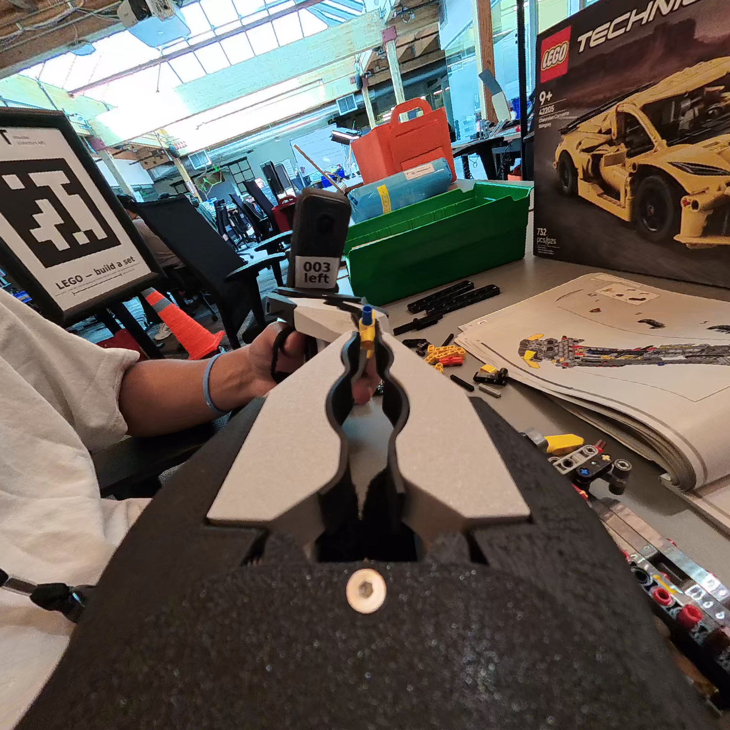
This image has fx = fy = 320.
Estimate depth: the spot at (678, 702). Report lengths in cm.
~4.1 cm
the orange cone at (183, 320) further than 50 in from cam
Yes
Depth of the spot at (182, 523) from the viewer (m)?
~0.063 m
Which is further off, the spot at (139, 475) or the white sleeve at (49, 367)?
The spot at (139, 475)
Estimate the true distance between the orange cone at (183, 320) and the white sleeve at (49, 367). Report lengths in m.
~2.398 m
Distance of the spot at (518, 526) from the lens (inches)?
~2.4 in
